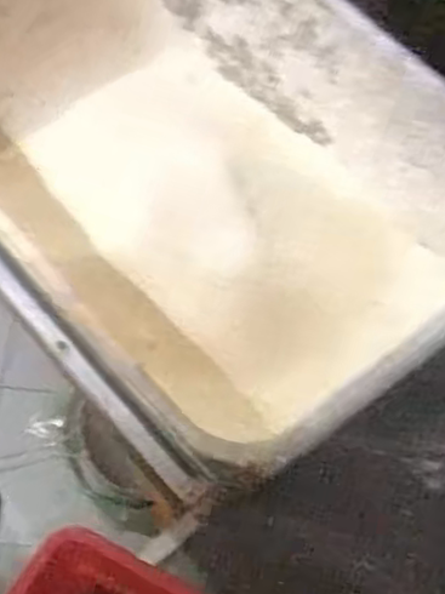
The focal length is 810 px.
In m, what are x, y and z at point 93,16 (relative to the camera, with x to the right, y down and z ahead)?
(-0.127, -0.269, 0.832)

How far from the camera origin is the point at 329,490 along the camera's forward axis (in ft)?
2.023

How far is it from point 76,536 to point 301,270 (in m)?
0.307

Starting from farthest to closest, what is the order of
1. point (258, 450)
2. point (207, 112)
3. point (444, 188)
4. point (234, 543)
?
1. point (207, 112)
2. point (444, 188)
3. point (234, 543)
4. point (258, 450)

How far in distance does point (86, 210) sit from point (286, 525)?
360 mm

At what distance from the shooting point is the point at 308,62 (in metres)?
0.723

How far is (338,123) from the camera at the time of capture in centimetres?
73.1

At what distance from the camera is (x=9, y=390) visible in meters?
1.546

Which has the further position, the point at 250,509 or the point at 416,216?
the point at 416,216

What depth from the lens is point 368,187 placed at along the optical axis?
2.369 feet

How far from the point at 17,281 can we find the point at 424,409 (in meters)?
0.355

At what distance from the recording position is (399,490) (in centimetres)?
63.1

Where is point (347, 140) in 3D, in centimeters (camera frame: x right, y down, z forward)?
(10.4, -13.0, 73.1)

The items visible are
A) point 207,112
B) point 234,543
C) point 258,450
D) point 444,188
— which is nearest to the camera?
point 258,450

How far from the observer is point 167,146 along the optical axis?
78.2 cm

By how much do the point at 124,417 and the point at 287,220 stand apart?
227 mm

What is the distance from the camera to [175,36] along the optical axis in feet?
2.708

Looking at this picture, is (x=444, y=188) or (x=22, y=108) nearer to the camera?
(x=444, y=188)

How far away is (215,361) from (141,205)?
19.4cm

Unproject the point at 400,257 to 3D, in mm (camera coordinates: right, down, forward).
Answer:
(149, -31, 716)

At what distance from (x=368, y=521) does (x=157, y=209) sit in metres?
0.332

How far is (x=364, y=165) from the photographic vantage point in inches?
28.33

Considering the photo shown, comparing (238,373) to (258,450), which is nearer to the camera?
(258,450)
